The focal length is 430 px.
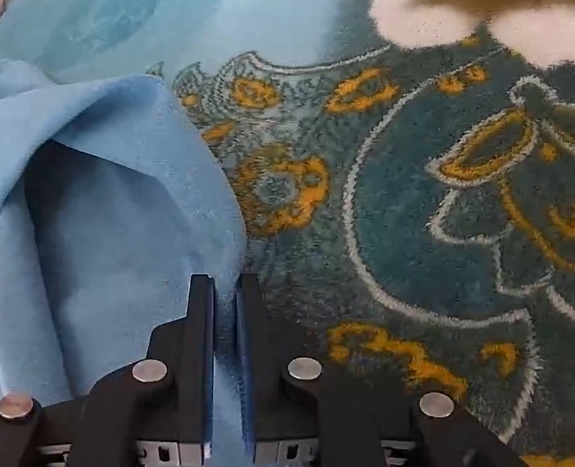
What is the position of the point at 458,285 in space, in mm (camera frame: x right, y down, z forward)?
(51, 16, 120)

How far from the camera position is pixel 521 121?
126 millimetres

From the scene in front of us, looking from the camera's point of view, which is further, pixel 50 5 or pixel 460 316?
pixel 50 5

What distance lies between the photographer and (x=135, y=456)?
6.2cm

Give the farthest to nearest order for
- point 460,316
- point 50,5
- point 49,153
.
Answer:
point 50,5
point 49,153
point 460,316

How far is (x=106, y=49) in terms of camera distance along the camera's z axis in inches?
10.23

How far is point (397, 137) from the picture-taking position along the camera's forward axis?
5.69 inches

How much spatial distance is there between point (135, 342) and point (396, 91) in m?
0.136

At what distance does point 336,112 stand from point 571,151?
0.090 metres

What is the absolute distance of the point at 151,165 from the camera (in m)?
0.146

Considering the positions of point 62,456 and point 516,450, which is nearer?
point 62,456

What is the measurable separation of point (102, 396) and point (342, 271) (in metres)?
0.086

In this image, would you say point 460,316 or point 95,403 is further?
point 460,316

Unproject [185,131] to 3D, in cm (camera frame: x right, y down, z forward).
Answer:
(-3.7, -3.7, 14.9)

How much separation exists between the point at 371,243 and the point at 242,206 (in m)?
0.052

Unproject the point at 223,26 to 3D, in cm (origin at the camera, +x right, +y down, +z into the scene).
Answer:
(-3.2, -11.2, 21.1)

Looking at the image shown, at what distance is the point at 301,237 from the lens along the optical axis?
0.482ft

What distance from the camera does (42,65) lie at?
30.1cm

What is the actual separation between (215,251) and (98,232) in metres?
0.073

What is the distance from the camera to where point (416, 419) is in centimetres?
7.2

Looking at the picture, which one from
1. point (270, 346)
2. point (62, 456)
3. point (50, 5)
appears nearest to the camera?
point (62, 456)

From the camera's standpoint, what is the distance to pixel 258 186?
16.1 cm

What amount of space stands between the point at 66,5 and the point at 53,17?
0.064ft
